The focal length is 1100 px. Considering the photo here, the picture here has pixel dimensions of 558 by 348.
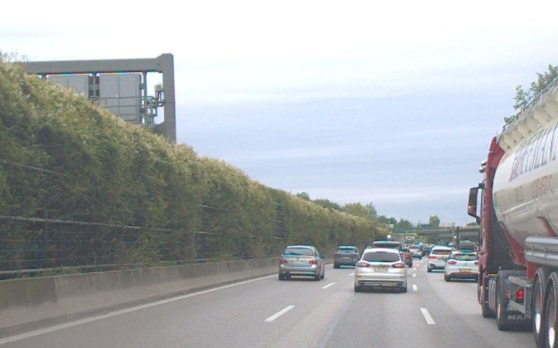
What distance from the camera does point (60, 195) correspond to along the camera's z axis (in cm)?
2460

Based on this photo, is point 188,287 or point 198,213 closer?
point 188,287

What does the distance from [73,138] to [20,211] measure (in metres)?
2.47

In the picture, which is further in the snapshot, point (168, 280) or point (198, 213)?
point (198, 213)

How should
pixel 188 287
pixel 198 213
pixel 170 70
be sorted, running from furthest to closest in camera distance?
1. pixel 170 70
2. pixel 198 213
3. pixel 188 287

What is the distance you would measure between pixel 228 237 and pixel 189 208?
970 cm

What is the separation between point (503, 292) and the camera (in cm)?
2074

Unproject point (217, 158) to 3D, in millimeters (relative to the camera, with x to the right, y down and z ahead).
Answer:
(-2521, -608, 46721)

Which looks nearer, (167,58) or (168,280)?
(168,280)

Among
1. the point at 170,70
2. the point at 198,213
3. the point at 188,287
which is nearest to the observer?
the point at 188,287

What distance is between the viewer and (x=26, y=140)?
74.4 ft

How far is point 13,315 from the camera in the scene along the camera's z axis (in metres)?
19.1

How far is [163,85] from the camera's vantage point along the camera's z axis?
4300 centimetres

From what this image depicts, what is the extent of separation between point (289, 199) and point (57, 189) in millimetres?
47309

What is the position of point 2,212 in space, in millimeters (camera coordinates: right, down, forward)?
(-5089, 703, 20989)

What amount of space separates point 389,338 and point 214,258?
2639 centimetres

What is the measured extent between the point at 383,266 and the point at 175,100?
36.8ft

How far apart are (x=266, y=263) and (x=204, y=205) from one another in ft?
46.4

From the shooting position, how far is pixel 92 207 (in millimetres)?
27267

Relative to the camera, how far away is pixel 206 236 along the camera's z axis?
4340 centimetres

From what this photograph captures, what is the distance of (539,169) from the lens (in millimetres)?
15682

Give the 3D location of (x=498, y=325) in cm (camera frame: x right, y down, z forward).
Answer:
(434, 288, 2137)

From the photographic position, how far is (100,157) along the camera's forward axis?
87.5 ft
